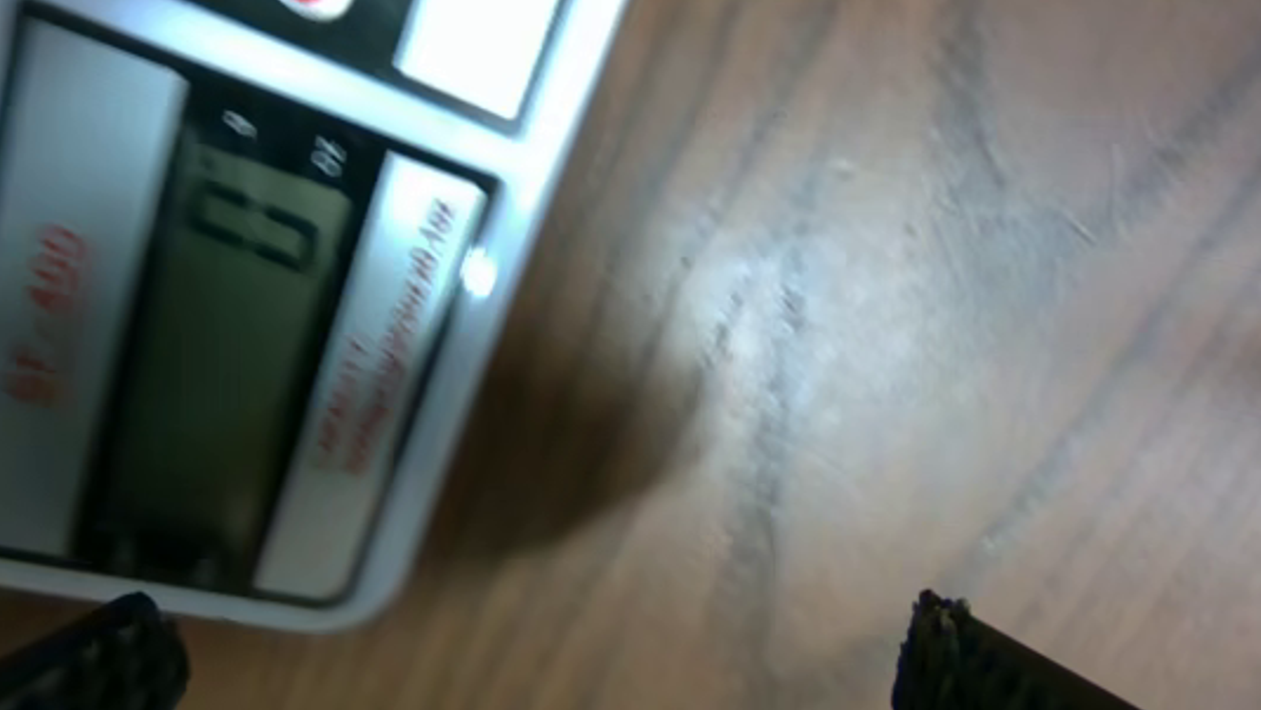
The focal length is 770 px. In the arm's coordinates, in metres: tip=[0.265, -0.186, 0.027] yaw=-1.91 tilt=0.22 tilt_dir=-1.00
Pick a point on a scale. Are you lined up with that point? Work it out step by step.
Scale: pixel (180, 168)
Spot straight below the gripper: (513, 517)
Gap right in the image ≈ -0.041 m
Gap up in the image ≈ 0.058 m
Image right, in the arm's axes = (cos(yaw), sin(yaw)) = (cos(-1.91), sin(-1.91)) = (-0.333, -0.943)
Image up, in the arm's axes = (-sin(yaw), cos(yaw)) = (0.943, -0.333)
Move = gap right × image right + gap up × image up = -0.041 × (-0.333, -0.943) + 0.058 × (0.943, -0.333) = (0.068, 0.019) m
New position = tip + move = (0.265, -0.186) + (0.068, 0.019) = (0.333, -0.167) m
Length of the move = √(0.068² + 0.019²) = 0.071 m
Lined up (within 0.02 m)? 0.071 ≥ 0.02, so no
